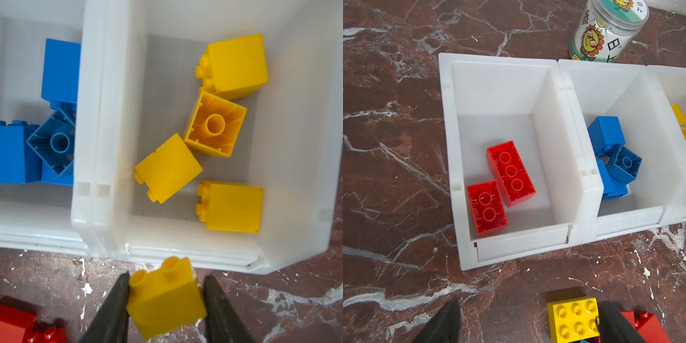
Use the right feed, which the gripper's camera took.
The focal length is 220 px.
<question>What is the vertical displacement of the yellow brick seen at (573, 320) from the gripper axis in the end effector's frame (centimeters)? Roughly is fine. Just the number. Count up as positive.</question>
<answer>-12</answer>
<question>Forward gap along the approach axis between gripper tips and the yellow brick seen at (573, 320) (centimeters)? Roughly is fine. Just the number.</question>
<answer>8</answer>
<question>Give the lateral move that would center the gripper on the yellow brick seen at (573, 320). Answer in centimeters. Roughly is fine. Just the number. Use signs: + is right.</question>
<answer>+5</answer>
